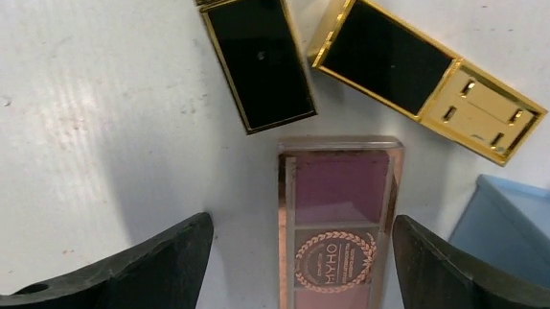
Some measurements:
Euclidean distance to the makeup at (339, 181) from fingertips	1 in.
